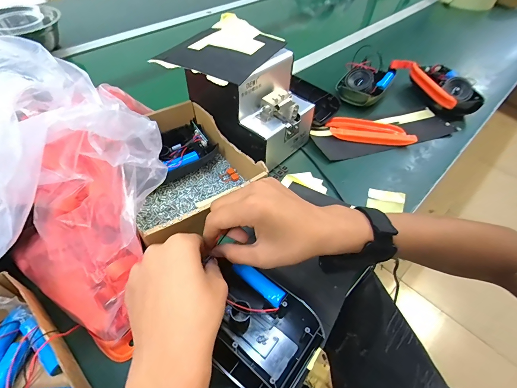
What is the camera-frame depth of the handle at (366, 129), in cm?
53.5
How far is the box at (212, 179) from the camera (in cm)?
42.0
